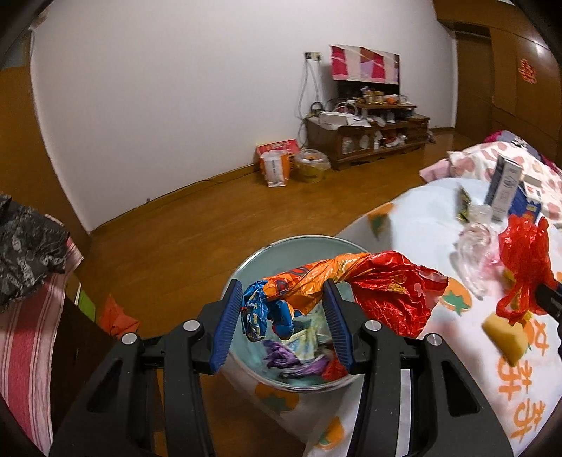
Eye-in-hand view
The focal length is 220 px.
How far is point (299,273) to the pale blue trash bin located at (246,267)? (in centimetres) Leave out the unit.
19.3
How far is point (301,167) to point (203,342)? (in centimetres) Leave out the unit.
163.8
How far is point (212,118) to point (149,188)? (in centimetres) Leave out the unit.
82.4
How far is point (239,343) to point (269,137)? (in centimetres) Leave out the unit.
189.0
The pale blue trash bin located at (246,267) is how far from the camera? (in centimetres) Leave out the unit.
30.4
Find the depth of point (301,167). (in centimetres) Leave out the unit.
160.7
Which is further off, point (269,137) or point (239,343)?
point (269,137)
